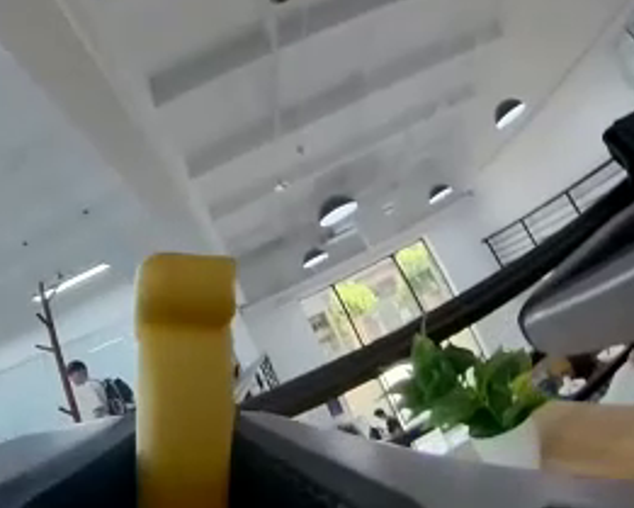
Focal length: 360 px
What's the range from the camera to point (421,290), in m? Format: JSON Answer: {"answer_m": 7.93}
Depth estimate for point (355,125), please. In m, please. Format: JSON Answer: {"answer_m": 5.80}
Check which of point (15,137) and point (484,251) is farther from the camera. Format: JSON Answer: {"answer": "point (484,251)"}
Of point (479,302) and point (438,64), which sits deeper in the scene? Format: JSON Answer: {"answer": "point (438,64)"}
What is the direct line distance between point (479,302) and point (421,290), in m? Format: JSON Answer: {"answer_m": 7.22}
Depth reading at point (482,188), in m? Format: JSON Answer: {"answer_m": 8.48}
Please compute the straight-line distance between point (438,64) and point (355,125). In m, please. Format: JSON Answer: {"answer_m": 1.58}
